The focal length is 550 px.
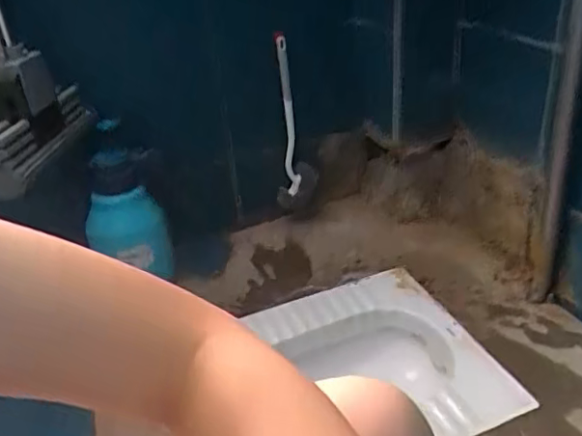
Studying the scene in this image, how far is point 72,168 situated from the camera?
952 mm

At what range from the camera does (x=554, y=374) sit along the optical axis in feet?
2.804

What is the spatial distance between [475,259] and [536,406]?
409mm

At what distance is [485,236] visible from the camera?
44.88 inches

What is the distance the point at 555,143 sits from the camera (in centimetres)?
96.0

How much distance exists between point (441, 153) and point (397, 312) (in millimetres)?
388

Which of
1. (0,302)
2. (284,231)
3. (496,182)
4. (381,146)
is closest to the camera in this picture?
(0,302)

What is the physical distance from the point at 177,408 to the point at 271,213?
3.577ft

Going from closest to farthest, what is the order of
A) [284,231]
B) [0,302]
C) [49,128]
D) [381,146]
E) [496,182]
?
[0,302], [49,128], [496,182], [381,146], [284,231]

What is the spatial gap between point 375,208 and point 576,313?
1.508ft

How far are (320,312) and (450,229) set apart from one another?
1.118 ft

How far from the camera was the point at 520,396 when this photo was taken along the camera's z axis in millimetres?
822

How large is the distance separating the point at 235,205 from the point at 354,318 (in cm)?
44.1

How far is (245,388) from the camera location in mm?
235

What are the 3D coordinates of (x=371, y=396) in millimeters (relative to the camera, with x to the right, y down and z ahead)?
(47, 105, 322)

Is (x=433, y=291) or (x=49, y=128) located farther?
(x=433, y=291)

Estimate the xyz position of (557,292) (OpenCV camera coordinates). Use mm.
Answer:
(472, 133, 979)

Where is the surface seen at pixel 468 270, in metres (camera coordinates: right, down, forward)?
(0.380, 0.112, 1.179)

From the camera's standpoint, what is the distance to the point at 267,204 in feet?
4.272

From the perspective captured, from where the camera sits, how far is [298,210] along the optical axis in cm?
129.4

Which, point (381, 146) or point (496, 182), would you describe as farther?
point (381, 146)

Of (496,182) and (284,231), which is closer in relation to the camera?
(496,182)

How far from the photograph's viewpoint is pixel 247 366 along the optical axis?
0.791ft
